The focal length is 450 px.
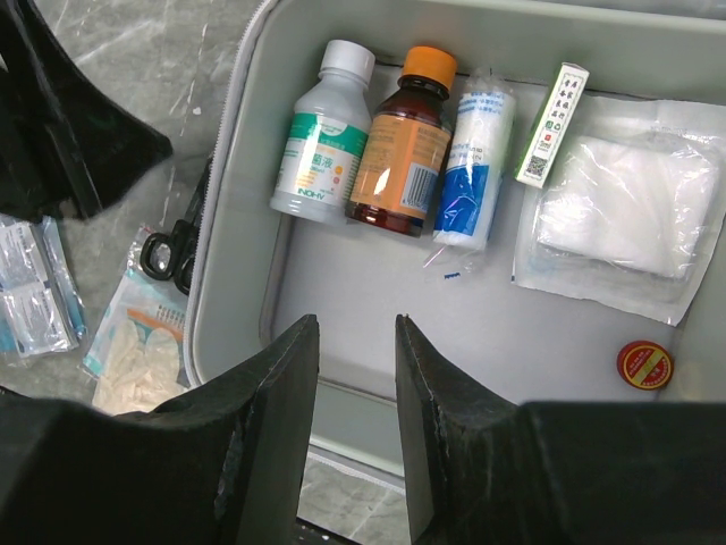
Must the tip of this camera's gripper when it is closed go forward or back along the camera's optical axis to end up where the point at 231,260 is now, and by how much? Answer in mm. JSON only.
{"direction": "forward", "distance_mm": 90}

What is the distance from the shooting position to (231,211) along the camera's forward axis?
0.753 ft

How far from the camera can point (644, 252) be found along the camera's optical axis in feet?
0.731

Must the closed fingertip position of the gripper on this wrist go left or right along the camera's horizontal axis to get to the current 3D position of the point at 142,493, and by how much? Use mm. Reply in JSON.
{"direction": "left", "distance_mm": 18}

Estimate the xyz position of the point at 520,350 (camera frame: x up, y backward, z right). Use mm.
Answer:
(-46, -257, 86)

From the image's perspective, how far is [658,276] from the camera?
0.226 meters

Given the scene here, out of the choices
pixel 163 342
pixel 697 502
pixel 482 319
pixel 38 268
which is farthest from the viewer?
pixel 38 268

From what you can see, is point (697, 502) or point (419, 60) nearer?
point (697, 502)

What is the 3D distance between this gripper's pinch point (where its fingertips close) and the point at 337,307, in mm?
137

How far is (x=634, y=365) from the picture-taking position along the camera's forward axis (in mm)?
236

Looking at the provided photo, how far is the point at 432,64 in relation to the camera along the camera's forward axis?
233 millimetres

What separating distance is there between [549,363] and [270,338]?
0.574ft

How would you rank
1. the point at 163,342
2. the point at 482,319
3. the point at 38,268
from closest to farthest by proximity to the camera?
the point at 482,319, the point at 163,342, the point at 38,268

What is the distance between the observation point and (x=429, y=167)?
0.771ft

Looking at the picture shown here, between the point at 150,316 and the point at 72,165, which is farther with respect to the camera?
the point at 150,316

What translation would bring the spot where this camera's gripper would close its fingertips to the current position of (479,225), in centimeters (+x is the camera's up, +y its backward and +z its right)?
(4.2, -8.4, 6.2)

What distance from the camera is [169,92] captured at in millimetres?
321

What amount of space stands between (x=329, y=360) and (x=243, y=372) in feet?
0.644

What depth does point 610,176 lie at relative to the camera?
0.736ft

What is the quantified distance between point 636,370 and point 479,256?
0.338 feet

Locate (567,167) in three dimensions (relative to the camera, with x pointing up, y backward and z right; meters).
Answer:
(0.054, -0.232, 0.103)

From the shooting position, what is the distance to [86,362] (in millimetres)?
345

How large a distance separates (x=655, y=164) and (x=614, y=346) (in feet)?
0.323

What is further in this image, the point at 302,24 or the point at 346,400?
the point at 346,400

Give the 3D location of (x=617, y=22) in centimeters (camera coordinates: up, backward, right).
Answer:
(10.1, -17.9, 10.0)

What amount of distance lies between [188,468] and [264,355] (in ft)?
0.179

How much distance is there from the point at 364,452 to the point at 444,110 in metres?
0.191
